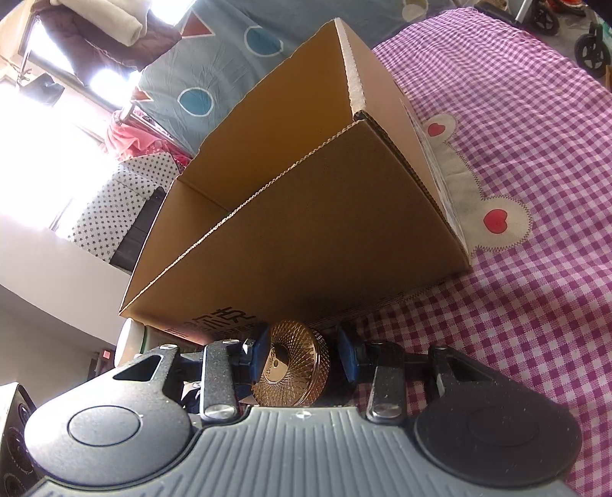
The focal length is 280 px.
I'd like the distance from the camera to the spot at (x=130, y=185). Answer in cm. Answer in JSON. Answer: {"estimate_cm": 103.7}
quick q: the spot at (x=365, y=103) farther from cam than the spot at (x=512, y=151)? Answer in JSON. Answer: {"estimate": false}
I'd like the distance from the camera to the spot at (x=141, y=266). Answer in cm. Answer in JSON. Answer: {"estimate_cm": 28.0}
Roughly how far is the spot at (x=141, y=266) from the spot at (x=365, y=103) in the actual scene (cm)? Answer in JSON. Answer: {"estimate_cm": 29.1}
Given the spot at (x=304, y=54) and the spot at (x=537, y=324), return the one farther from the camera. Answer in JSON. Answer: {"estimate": "spot at (x=304, y=54)"}
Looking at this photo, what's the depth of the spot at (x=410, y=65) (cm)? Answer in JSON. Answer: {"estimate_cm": 26.4}
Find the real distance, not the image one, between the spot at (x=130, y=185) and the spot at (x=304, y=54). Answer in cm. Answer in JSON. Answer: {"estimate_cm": 112.1}
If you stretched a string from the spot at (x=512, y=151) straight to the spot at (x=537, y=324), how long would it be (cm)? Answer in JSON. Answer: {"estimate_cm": 10.9}
